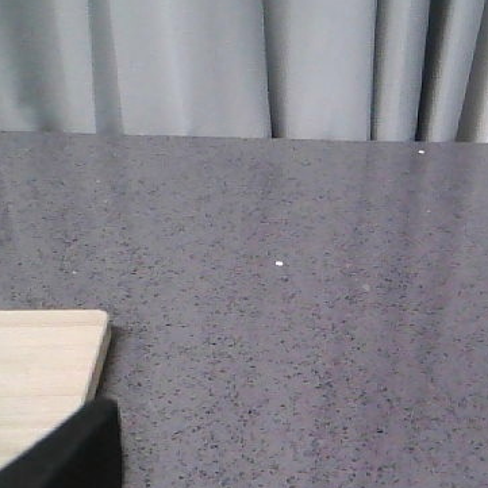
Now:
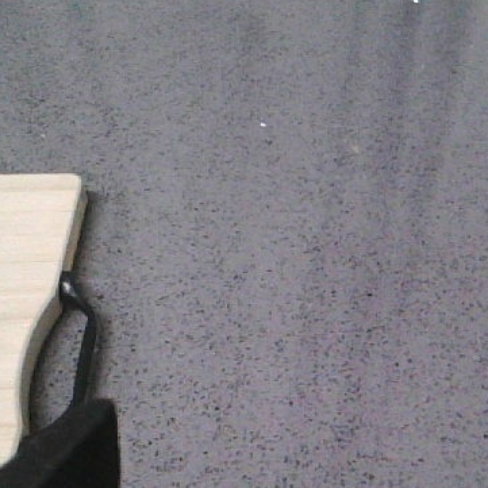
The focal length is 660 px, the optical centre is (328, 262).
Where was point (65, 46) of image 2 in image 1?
[99, 190]
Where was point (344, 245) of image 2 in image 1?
[355, 381]
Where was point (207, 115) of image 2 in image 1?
[227, 254]
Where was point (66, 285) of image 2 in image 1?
hidden
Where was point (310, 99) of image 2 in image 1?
[323, 240]
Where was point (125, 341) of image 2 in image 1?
[140, 476]
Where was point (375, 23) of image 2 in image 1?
[384, 171]
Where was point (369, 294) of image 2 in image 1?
[380, 431]
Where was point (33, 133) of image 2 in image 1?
[65, 270]
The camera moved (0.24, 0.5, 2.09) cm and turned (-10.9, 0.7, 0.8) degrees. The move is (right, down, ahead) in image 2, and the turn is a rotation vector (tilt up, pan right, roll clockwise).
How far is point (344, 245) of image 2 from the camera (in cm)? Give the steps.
In image 1: (355, 381)
Lens distortion: small
Without the rotation = (355, 381) rotated by (10.9, -0.7, -0.8) degrees = (347, 254)
Parallax in y = 254 − 245 = 9 px, too small to triangulate
Depth ≈ 39.9 cm
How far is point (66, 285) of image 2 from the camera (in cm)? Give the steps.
In image 1: hidden, so can't triangulate
Depth ≈ 34.5 cm
